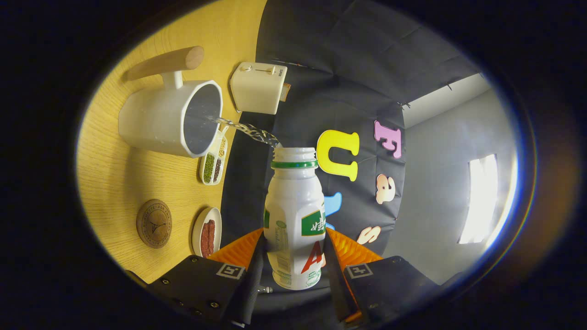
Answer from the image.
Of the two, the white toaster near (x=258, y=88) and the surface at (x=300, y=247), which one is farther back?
the white toaster near (x=258, y=88)

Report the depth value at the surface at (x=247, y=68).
~31.5 cm

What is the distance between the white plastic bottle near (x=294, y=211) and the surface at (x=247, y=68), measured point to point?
~44.4 cm

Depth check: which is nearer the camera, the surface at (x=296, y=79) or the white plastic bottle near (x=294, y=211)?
the white plastic bottle near (x=294, y=211)

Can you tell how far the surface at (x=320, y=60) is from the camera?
~65.2 cm

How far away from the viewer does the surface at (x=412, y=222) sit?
~103.2 cm

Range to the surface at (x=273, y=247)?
~11.2 cm

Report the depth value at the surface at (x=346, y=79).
~78.8 cm

